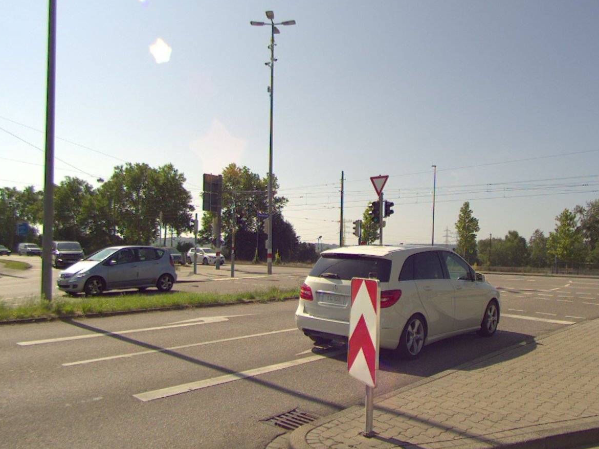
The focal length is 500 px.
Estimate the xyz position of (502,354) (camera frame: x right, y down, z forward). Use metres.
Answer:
(2.68, 1.65, 6.48)

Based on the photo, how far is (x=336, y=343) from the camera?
297 inches

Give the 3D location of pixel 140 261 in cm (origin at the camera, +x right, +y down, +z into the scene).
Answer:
(-543, 123, 1741)

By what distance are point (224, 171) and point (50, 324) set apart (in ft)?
232

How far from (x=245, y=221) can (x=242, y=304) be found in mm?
67104

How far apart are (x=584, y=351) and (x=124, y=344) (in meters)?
6.51

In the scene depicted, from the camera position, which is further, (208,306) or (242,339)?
(208,306)

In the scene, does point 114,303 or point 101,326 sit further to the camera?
point 114,303

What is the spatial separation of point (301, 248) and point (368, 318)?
68.2 meters

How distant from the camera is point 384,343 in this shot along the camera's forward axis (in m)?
6.39

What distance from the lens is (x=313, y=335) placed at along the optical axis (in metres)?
7.03

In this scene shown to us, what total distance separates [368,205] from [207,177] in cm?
3567

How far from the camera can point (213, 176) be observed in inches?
1374

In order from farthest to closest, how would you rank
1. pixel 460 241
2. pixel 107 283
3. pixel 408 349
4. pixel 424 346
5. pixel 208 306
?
pixel 460 241 → pixel 107 283 → pixel 208 306 → pixel 424 346 → pixel 408 349

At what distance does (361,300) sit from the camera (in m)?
3.96

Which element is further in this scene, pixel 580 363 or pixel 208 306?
pixel 208 306

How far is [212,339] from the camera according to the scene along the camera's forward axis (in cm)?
769

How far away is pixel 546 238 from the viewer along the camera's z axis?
54.1m

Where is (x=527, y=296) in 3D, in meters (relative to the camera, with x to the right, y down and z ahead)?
(7.14, 2.17, 15.46)

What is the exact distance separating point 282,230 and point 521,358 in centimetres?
7006

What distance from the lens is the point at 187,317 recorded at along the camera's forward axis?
9908 mm

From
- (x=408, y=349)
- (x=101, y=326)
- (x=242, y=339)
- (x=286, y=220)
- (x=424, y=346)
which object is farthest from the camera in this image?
(x=286, y=220)

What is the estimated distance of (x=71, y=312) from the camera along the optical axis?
9770 millimetres
